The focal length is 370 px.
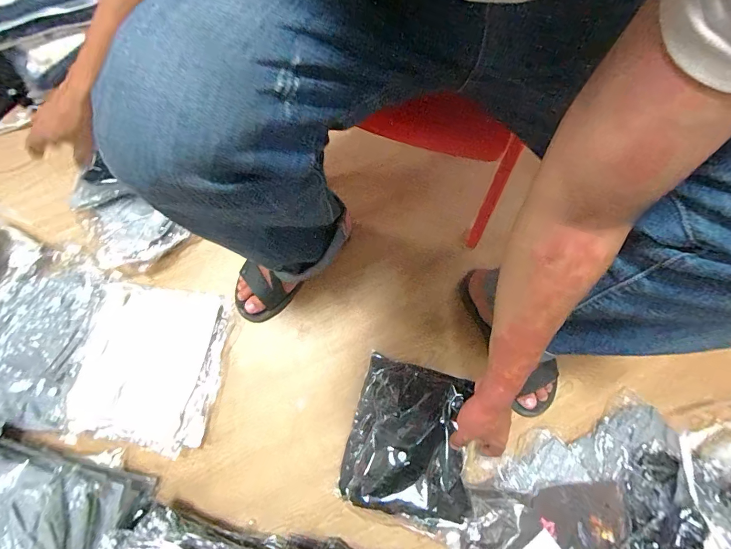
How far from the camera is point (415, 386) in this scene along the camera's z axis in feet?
2.062

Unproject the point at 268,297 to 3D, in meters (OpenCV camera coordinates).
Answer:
(-0.172, 0.041, 0.657)

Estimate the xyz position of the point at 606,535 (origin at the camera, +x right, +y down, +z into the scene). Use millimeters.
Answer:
(370, 401, 585)

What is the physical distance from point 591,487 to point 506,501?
148 millimetres

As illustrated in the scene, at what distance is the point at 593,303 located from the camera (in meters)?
0.397

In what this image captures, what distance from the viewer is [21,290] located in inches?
24.08

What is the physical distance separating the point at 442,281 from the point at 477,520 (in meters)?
0.393

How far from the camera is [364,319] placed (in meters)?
0.702

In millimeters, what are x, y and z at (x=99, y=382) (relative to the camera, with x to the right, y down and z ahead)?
(-425, 172, 586)

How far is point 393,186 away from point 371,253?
144 mm

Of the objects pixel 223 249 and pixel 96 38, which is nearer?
pixel 96 38

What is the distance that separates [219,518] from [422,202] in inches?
26.21

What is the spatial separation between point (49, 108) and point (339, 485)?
67.0cm

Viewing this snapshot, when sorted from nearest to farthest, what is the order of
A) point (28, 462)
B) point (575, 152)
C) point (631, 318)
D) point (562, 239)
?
point (575, 152), point (562, 239), point (631, 318), point (28, 462)

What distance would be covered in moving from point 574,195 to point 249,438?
600 mm

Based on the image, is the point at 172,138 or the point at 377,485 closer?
the point at 172,138

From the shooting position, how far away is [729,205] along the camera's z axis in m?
0.258

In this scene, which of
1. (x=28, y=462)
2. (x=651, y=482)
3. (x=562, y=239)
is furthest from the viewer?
(x=651, y=482)

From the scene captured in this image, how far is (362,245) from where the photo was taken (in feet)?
2.428

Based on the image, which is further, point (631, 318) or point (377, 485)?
point (377, 485)

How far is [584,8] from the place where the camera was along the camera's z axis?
0.924 ft

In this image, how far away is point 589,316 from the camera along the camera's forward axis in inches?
16.48

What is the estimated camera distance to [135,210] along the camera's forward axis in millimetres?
654
